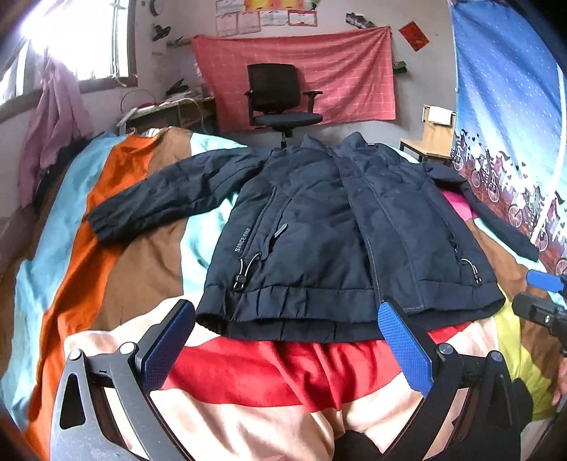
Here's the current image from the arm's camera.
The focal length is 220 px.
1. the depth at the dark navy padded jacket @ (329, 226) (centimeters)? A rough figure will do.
29cm.
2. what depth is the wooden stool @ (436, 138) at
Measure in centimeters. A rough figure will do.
119cm or so.
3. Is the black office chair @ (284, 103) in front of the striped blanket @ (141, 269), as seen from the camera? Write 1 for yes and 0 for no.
0
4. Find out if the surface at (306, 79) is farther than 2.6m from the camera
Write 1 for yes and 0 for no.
0
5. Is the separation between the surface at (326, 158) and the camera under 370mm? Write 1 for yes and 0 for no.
0
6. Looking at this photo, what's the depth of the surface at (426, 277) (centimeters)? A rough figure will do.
Approximately 22cm.
